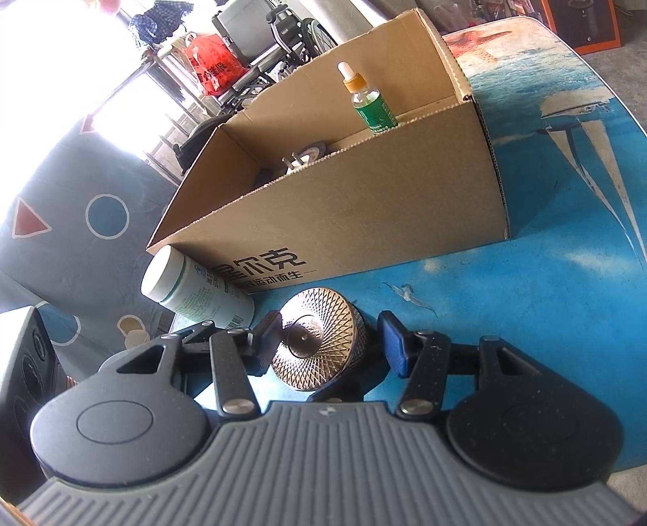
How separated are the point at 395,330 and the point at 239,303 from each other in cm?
21.3

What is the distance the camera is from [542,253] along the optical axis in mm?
161

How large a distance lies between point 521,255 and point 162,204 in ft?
5.054

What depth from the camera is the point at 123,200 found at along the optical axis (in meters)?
1.181

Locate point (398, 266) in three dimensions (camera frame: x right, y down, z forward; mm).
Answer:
(54, 15, 227)

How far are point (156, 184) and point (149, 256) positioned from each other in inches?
14.82

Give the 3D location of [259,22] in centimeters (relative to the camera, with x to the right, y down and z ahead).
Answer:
(-38.8, -127.0, 133.2)

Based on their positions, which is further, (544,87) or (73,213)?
(73,213)

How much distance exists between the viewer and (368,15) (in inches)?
37.24

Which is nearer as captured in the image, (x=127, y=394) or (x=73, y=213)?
(x=127, y=394)

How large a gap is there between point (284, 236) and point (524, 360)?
174mm

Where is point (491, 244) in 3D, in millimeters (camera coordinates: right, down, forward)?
(113, -2, 189)

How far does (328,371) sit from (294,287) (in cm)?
16.0

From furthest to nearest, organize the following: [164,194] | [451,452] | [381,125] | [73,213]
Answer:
[164,194], [73,213], [381,125], [451,452]

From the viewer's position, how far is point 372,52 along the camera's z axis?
27.7 centimetres

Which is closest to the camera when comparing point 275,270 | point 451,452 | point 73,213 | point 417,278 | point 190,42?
point 451,452

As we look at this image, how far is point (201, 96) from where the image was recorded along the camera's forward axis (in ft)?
5.530

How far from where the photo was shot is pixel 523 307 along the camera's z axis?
154 millimetres

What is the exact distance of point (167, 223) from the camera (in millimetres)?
300

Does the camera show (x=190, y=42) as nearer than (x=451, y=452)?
No

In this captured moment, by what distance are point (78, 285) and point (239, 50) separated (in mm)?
1528

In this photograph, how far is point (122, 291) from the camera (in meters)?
1.097

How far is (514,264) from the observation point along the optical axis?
171 mm
